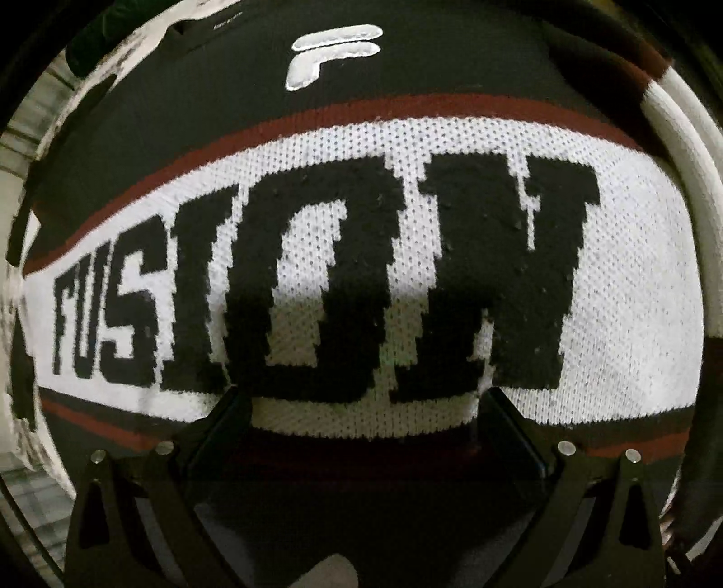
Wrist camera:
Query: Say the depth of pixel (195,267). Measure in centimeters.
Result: Around 11.8 cm.
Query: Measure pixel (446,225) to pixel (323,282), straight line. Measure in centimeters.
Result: Around 5.3 cm.
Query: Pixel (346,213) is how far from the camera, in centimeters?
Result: Around 10.5 cm.
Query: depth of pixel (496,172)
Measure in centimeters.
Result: Around 9.4 cm.
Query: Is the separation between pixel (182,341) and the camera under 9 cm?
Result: No.
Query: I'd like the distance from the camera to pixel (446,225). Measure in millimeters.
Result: Around 99 mm.
